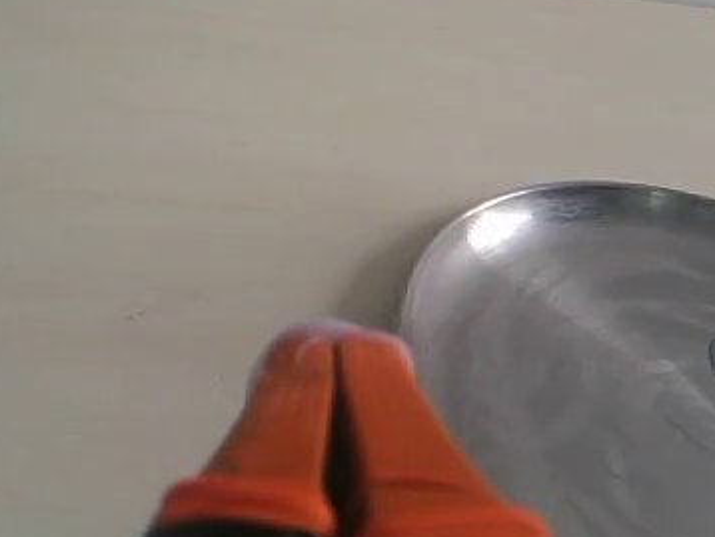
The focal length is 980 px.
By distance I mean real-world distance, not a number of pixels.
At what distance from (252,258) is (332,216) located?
0.049 m

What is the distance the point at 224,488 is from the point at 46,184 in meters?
0.363

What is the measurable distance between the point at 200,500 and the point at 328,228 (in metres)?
0.350

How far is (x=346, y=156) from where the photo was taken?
0.476 meters

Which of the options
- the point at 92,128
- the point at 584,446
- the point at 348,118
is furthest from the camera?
the point at 348,118

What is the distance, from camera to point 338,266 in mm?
413

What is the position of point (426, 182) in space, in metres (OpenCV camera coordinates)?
(0.033, -0.041, 0.471)

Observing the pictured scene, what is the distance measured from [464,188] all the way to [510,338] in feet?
0.339

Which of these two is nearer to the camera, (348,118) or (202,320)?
(202,320)

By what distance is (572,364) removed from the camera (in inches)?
15.30

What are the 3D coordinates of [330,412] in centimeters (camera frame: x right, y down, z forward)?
(-0.3, 1.4, 9.9)

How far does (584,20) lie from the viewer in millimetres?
649

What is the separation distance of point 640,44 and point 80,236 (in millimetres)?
398

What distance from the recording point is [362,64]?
1.811ft

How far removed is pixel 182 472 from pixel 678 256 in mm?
248

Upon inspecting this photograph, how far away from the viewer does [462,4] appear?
63.7cm

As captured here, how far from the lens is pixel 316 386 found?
0.339ft

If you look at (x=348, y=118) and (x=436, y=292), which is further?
(x=348, y=118)

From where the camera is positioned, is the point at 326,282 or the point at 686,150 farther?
the point at 686,150

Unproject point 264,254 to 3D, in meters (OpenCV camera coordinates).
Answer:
(-0.039, -0.006, 0.410)

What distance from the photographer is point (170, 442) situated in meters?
0.330

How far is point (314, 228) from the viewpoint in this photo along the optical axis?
0.428 meters

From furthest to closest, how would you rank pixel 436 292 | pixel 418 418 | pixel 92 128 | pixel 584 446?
pixel 92 128 → pixel 436 292 → pixel 584 446 → pixel 418 418
